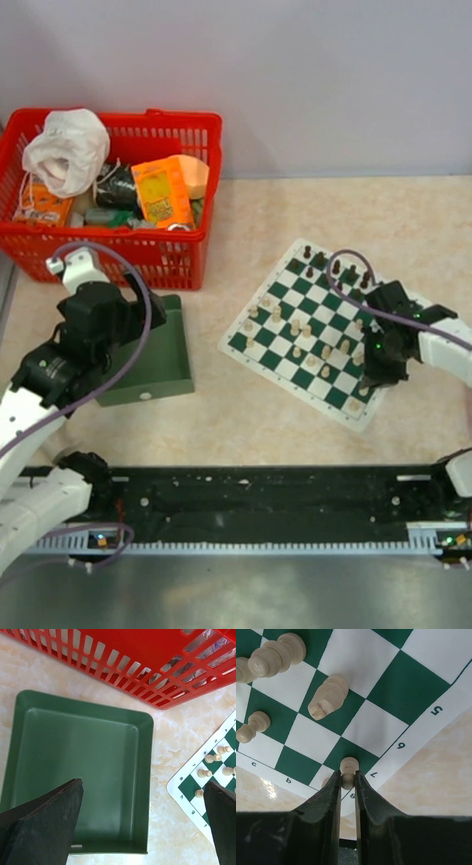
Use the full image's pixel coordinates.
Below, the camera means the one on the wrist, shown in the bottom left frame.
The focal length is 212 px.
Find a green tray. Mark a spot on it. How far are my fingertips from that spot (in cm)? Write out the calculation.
Where the fingertips would meet: pixel (141, 786), depth ≈ 14.9 cm
Green tray: pixel (78, 764), depth ≈ 32.4 cm
Ahead = object depth − fingertip depth = 32.4 − 14.9 = 17.5 cm
Right of the fingertips ≈ -9.6 cm
Down from the fingertips ≈ -1.0 cm
Straight-line distance = √(ahead² + right² + down²) = √(17.5² + (-9.6)² + (-1.0)²) = 20.0 cm
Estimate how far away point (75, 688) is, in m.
0.338
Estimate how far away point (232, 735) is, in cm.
43.8
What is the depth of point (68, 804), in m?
0.124
